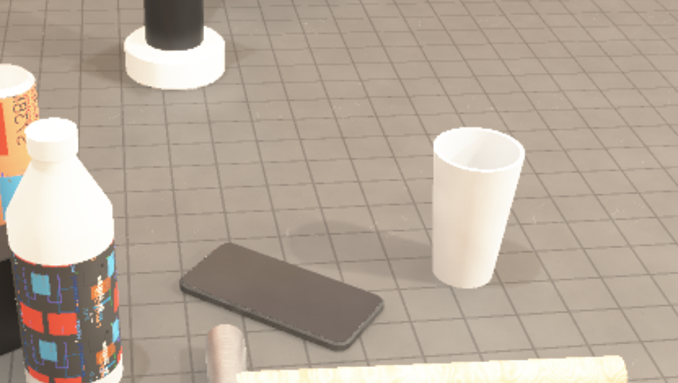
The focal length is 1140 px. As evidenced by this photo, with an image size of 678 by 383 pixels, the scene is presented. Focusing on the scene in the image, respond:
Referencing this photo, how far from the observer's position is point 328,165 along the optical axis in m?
1.03

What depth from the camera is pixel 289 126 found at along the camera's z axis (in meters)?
1.09

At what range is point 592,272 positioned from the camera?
2.981ft

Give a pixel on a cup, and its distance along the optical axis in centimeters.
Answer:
[471,202], 83.3 centimeters

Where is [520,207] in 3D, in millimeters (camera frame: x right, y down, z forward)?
(156, 14, 988)

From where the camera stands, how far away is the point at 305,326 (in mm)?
815

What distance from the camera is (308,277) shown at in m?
0.87

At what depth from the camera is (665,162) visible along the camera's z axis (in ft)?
3.52

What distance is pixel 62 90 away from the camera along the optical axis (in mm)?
1136

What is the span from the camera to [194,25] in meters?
1.14
